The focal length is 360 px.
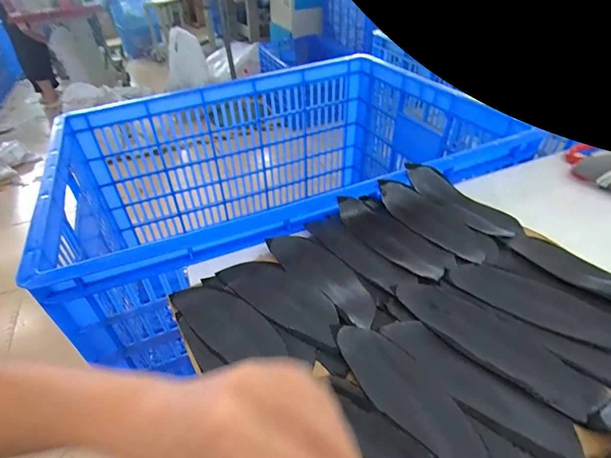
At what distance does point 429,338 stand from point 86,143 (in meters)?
0.685

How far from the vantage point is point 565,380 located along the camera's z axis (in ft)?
0.865

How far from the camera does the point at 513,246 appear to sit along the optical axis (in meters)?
0.368

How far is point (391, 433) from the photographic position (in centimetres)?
23.9

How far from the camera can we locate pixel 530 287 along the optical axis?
0.327 m

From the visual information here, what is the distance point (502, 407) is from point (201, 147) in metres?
0.702

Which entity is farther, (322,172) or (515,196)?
(322,172)

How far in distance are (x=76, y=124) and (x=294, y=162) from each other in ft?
1.597

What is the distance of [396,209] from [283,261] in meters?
0.145

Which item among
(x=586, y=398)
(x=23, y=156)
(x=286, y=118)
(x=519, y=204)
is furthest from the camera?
(x=23, y=156)

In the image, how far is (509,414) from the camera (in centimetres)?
25.0

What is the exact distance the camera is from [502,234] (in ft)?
1.260

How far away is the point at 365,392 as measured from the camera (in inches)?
10.12

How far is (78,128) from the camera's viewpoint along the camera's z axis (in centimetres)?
62.7

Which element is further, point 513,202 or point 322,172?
point 322,172

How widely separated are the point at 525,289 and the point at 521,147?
271mm

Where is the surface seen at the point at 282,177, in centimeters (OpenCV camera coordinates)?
(-6.2, -13.2, 90.5)

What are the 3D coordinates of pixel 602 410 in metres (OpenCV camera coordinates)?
(0.186, 0.115, 0.246)

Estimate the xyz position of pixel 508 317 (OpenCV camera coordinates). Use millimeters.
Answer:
(161, 71, 305)

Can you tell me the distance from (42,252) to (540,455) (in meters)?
0.442

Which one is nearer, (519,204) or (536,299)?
(536,299)

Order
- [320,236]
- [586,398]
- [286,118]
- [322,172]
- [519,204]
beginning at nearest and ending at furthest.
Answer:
[586,398]
[320,236]
[519,204]
[286,118]
[322,172]

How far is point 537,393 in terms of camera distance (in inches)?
10.17
